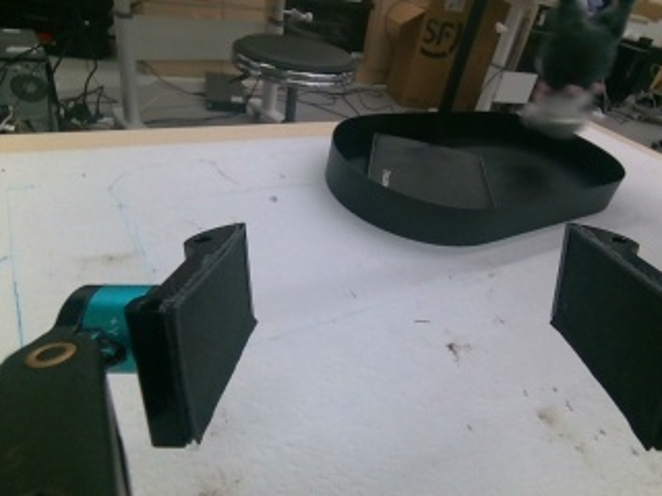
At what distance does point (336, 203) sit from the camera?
1.039ft

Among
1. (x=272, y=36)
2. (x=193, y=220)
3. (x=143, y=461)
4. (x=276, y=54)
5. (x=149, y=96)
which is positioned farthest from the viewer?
(x=149, y=96)

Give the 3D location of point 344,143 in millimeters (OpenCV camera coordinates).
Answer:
(11, -85, 366)

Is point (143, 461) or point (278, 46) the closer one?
point (143, 461)

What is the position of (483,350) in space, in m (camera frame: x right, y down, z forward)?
(0.077, 0.052, 0.221)

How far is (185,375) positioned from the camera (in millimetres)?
75

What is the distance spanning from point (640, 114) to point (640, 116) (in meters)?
0.018

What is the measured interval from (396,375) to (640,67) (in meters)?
3.908

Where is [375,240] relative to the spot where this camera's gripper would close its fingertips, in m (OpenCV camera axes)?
(0.011, -0.012, 0.173)

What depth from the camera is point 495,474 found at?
168 mm

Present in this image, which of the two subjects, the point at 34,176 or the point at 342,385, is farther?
the point at 34,176

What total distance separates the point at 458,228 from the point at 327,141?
16.6 centimetres

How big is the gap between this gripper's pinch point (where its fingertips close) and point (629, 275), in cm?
5.0

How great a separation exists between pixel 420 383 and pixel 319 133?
290 mm

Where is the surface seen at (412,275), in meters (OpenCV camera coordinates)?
(0.048, 0.016, 0.262)

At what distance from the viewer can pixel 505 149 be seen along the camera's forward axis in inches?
18.23

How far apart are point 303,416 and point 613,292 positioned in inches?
5.04

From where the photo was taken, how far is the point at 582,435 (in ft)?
0.616

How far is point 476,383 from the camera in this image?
20.3 cm

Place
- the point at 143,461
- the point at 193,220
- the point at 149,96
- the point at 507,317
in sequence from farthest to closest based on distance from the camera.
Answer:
the point at 149,96 → the point at 193,220 → the point at 507,317 → the point at 143,461

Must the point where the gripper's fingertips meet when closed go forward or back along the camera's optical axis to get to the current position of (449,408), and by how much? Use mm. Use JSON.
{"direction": "forward", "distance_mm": 78}

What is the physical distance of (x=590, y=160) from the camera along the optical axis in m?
0.429

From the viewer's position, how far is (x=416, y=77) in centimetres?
249.3

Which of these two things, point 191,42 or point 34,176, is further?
point 191,42

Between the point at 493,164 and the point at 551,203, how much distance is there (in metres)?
0.119

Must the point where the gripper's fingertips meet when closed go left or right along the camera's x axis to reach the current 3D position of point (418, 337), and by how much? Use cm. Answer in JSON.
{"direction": "right", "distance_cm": 2.6}

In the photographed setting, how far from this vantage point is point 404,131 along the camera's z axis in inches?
15.91
